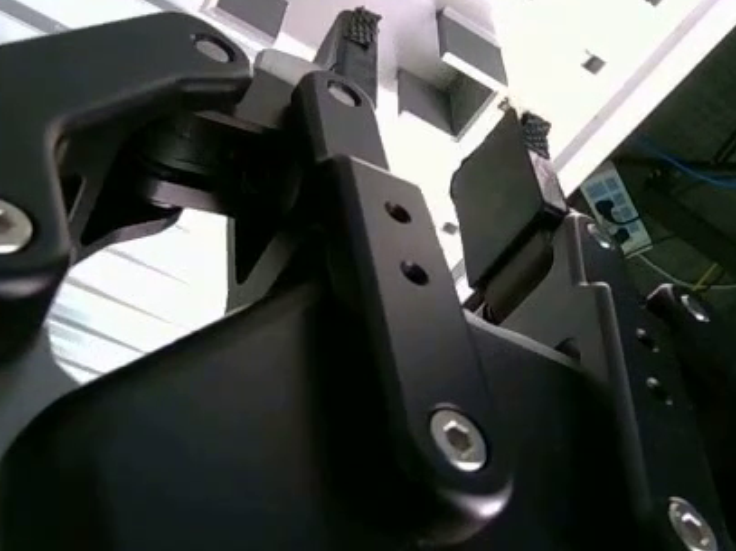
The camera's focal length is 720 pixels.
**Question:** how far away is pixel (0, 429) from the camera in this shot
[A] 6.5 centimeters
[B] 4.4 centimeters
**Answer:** [A]

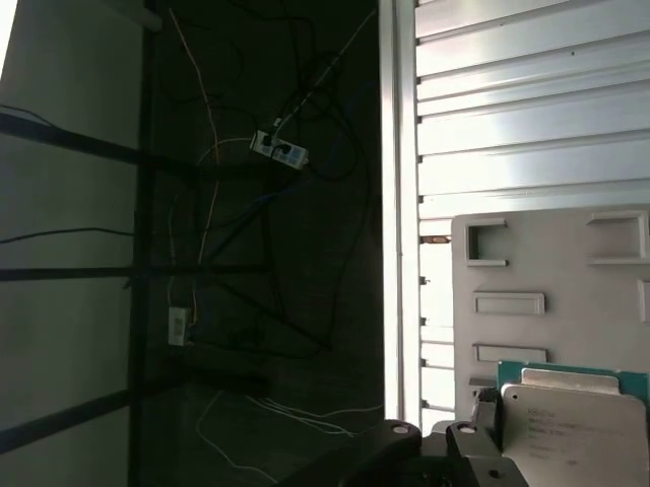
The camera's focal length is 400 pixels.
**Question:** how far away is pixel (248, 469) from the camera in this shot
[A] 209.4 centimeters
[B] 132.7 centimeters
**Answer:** [B]

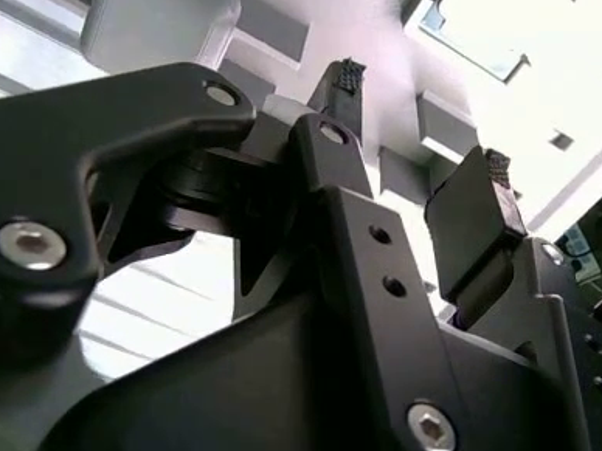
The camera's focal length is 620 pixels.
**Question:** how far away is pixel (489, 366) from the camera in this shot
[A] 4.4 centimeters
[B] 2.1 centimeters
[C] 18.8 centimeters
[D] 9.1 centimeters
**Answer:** [D]

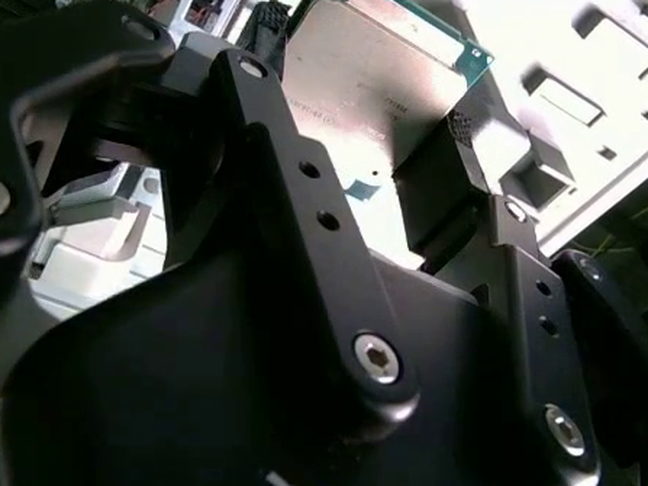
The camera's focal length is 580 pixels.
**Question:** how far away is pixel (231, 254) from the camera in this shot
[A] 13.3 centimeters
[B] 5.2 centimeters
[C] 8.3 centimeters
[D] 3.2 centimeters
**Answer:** [C]

